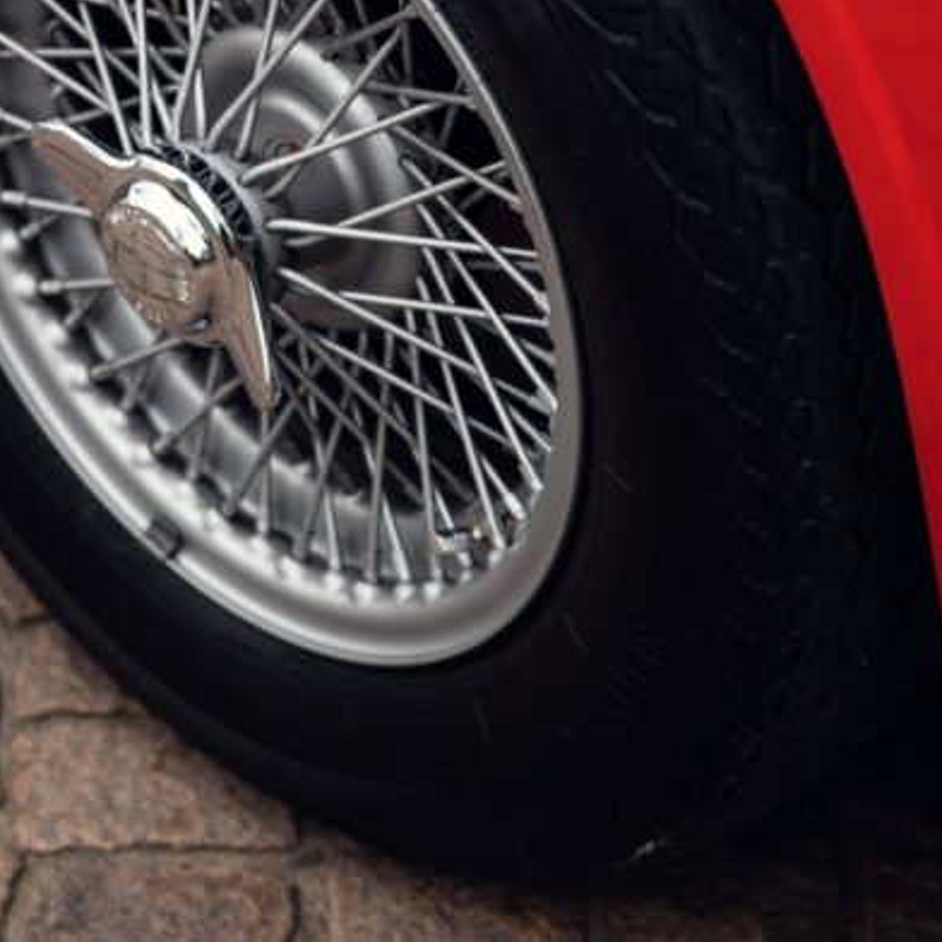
Please give distance of the black tire near column 558, row 13 from the chrome knock-off spinner near column 169, row 251. Answer in centimetres. Round it. Don't use digits.
=> twenty-four centimetres
Which is farther out, the black tire or the silver wheel rim?
=> the silver wheel rim
What's the camera's distance to the chrome knock-off spinner in centimetres? Round it. Don't use digits.
=> one hundred twenty-two centimetres
If I drew a straight line from the stone paving block near column 130, row 791 to the silver wheel rim near column 284, row 179, how long would it be in centimetres? Round it. Don't use digits.
=> thirty centimetres
between pixel column 923, row 215 and pixel column 150, row 87 which is further from camera
=> pixel column 150, row 87
